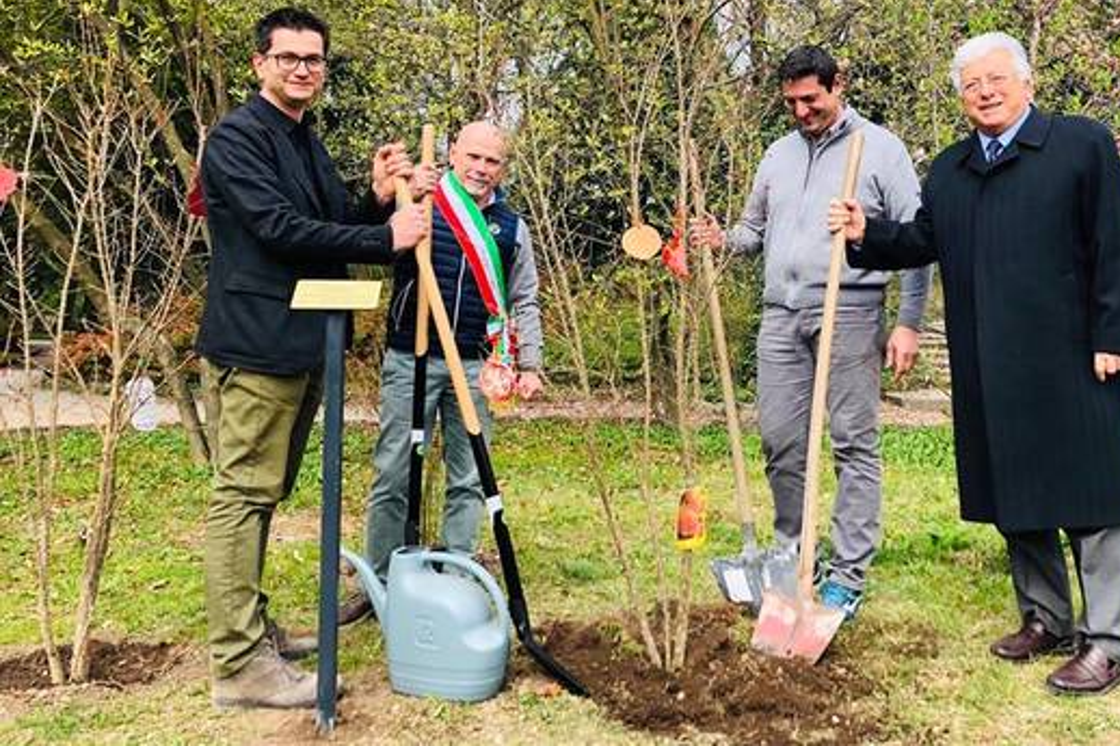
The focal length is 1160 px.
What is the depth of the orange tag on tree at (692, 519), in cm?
335.4
